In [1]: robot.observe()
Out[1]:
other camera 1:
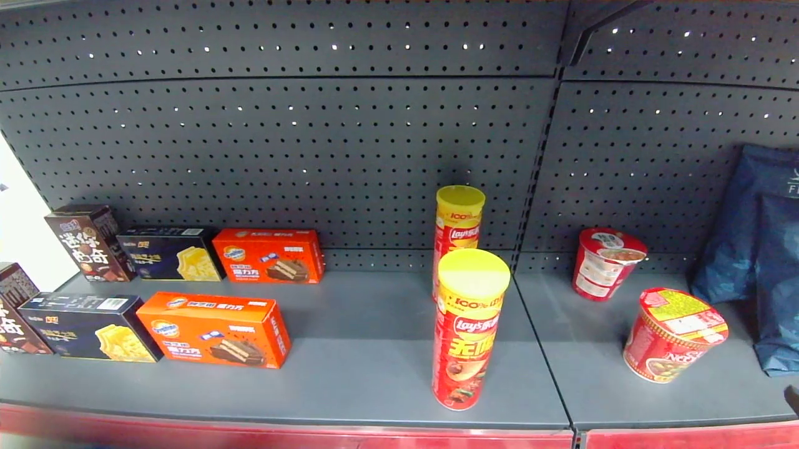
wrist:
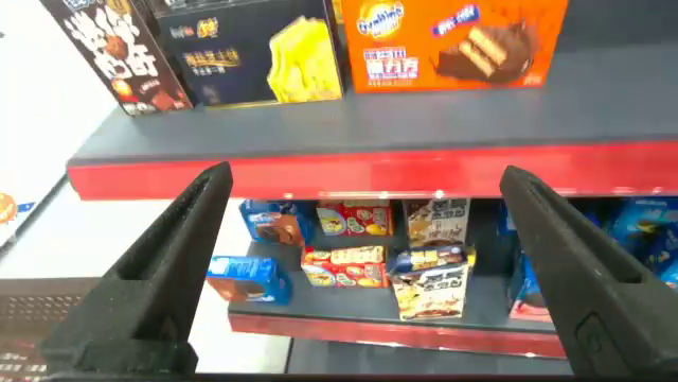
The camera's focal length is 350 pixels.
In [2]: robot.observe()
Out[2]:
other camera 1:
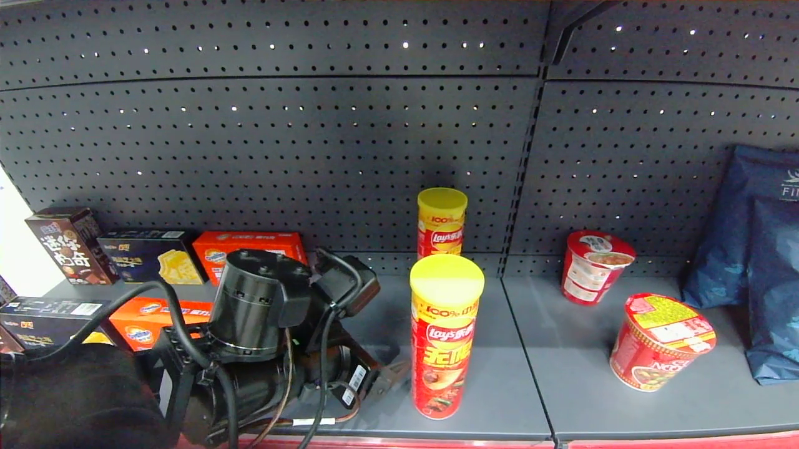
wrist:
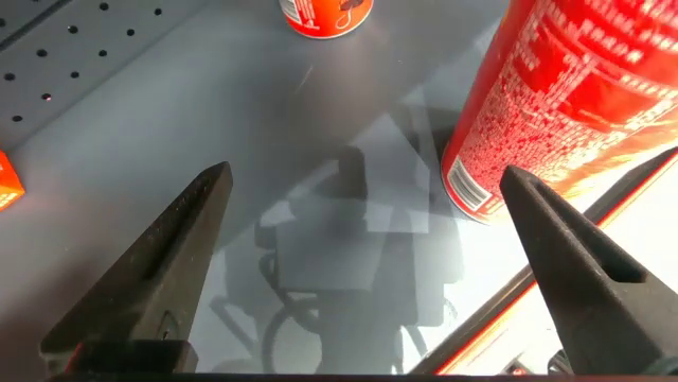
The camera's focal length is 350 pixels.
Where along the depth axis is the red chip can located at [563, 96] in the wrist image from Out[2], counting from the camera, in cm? The red chip can located at [563, 96] in the wrist image from Out[2] is at a depth of 10.4 cm.
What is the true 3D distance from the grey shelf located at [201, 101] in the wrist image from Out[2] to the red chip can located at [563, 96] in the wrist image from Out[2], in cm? From the grey shelf located at [201, 101] in the wrist image from Out[2] to the red chip can located at [563, 96] in the wrist image from Out[2] it is 22.4 cm.
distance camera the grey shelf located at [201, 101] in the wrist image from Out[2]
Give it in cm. The scene depth at the grey shelf located at [201, 101] in the wrist image from Out[2] is 24.9 cm.
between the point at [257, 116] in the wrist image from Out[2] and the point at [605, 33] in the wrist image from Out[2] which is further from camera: Given the point at [257, 116] in the wrist image from Out[2] and the point at [605, 33] in the wrist image from Out[2], the farther one from the lens is the point at [257, 116] in the wrist image from Out[2].
